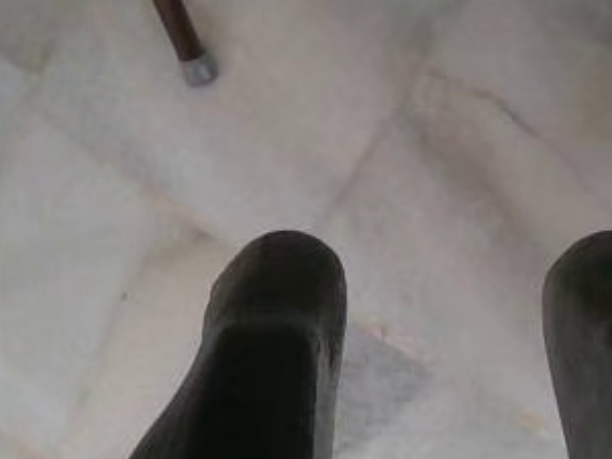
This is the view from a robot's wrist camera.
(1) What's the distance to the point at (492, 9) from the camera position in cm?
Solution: It's about 61.7 centimetres away.
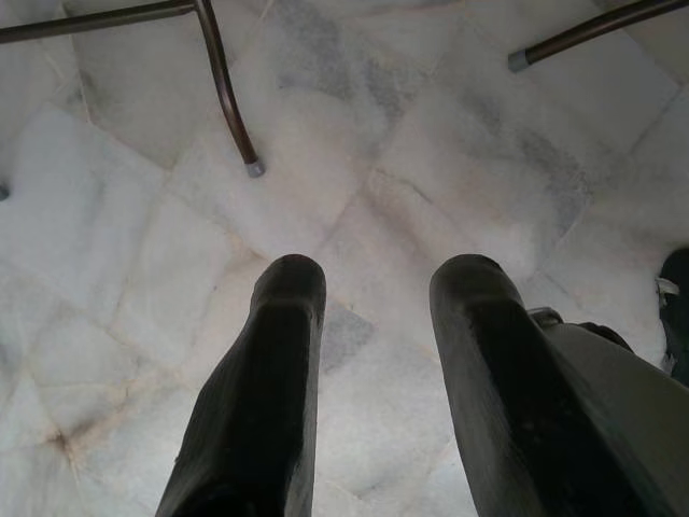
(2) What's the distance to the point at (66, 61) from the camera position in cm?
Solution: It's about 70.8 centimetres away.
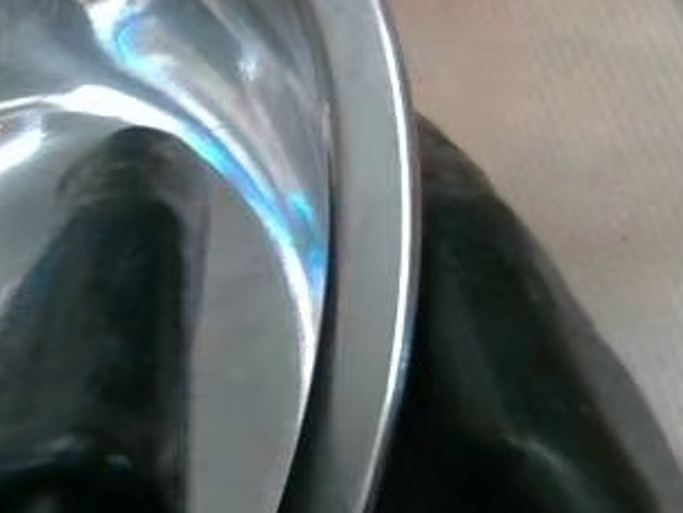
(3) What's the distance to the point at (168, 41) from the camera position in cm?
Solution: It's about 12.6 centimetres away.
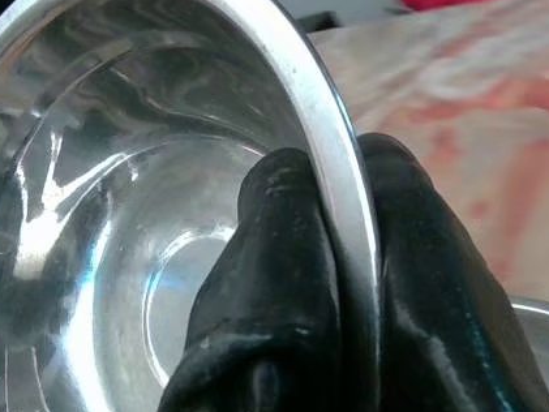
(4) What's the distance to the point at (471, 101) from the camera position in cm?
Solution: It's about 38.0 centimetres away.
